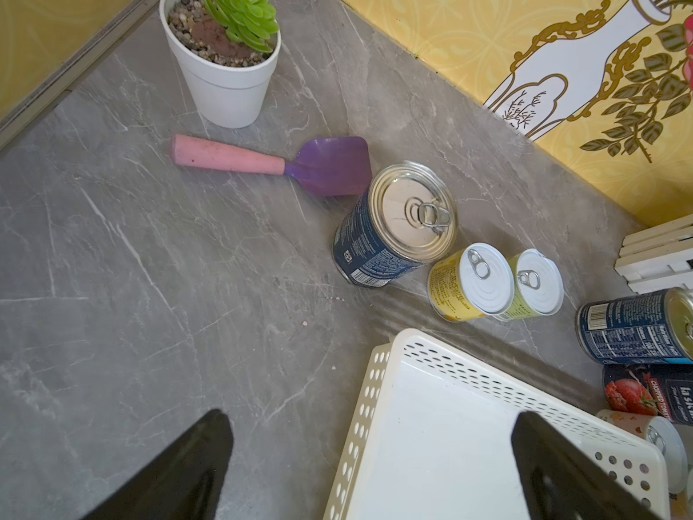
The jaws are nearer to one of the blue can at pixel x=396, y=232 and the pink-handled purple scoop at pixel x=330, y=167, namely the blue can.
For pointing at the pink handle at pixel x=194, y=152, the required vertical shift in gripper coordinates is up.
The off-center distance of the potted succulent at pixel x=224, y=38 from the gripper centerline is 0.12 m left.
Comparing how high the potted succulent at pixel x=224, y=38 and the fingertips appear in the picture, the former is higher.
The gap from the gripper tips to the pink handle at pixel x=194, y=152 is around 0.27 m.
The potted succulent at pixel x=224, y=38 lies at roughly 0.25 m from the camera.
